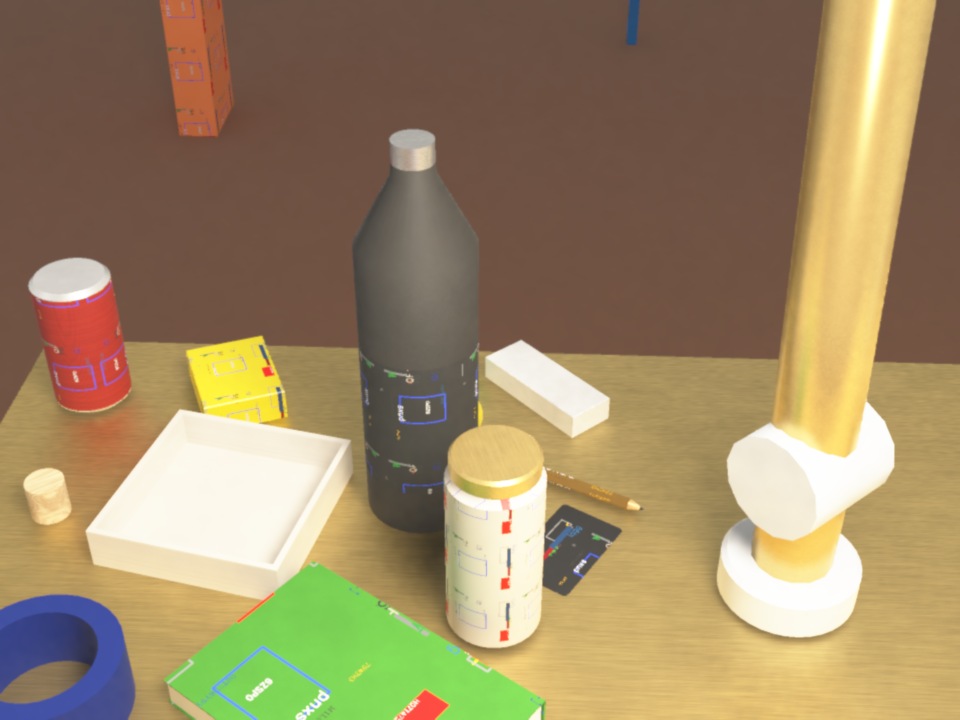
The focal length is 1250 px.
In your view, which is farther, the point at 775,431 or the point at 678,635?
the point at 678,635

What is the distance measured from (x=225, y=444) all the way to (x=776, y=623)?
0.47 metres

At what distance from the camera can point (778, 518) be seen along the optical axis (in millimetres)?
829

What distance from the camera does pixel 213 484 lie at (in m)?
1.00

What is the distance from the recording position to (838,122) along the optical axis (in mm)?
689

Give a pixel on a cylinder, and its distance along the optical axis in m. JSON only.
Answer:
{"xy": [47, 496], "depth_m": 0.954}

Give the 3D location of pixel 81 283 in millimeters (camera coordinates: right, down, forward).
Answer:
(-329, -63, 1029)

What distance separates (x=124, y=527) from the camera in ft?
3.16

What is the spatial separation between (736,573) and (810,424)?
5.60 inches

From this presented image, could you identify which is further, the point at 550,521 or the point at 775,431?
the point at 550,521

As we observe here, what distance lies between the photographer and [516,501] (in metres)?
0.79

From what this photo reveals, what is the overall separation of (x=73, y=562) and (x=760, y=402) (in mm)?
589

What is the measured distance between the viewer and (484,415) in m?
1.08

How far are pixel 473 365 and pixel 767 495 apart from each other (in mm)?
227

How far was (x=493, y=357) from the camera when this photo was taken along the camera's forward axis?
1.12 m

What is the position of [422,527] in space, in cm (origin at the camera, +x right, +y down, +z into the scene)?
(-4.4, 12.9, 95.9)

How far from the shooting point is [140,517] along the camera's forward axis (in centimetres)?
97.2

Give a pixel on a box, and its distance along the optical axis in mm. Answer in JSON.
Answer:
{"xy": [237, 381], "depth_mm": 1076}

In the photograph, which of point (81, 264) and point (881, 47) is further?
point (81, 264)
